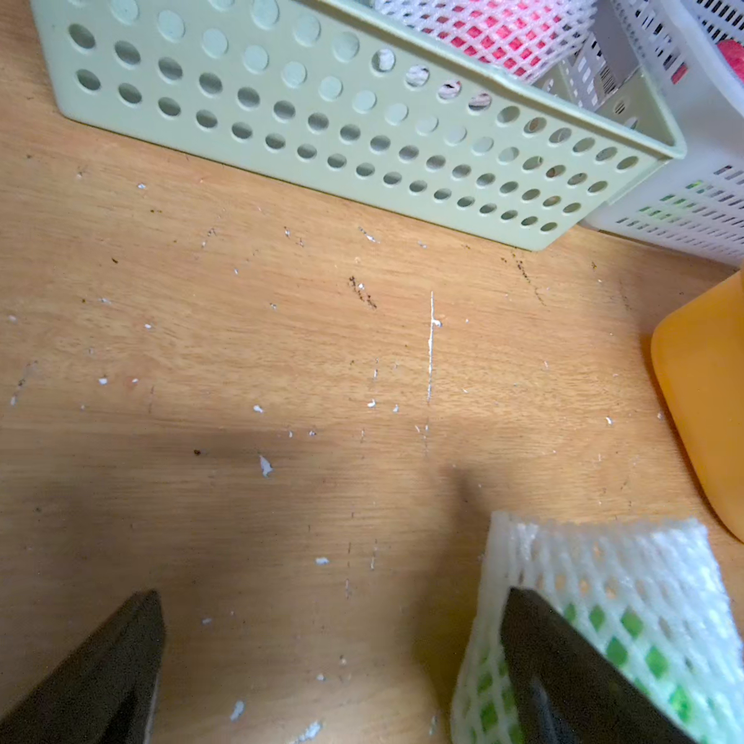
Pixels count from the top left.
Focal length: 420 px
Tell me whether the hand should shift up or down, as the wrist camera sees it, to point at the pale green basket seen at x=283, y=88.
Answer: up
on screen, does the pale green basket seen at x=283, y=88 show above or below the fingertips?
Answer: above
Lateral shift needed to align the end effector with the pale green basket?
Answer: 1.6 centimeters left
